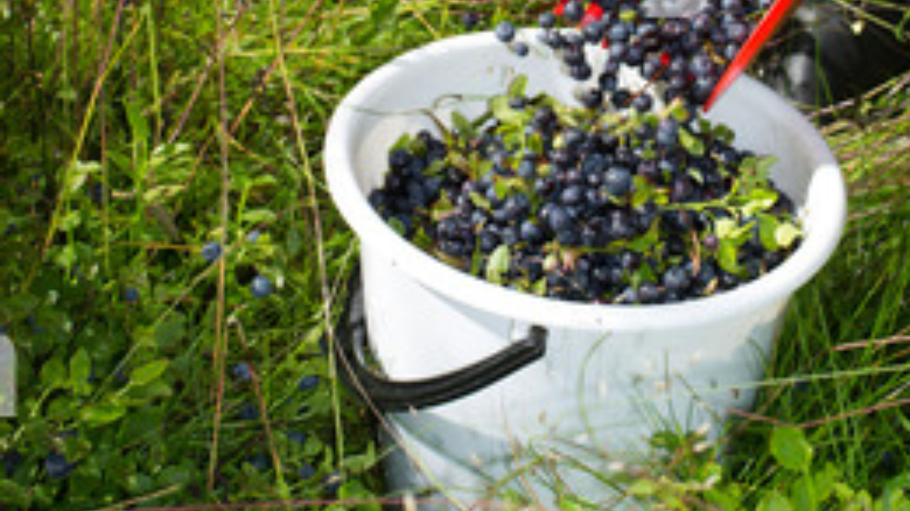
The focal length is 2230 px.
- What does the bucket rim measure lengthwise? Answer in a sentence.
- Tip to tip, the bucket rim measures about 25 centimetres.
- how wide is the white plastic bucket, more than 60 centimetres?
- No.
